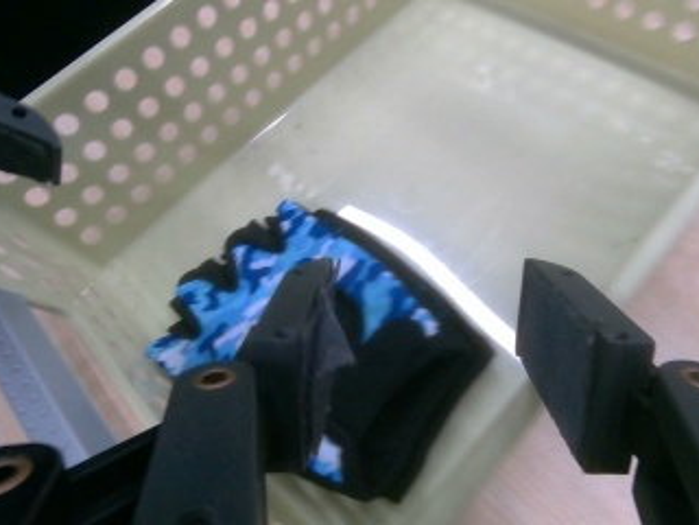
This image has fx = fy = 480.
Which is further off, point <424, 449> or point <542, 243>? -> point <542, 243>
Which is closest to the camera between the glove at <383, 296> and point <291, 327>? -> point <291, 327>
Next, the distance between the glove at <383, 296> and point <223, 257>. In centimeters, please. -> around 7.8 cm
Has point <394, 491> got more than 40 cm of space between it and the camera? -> no
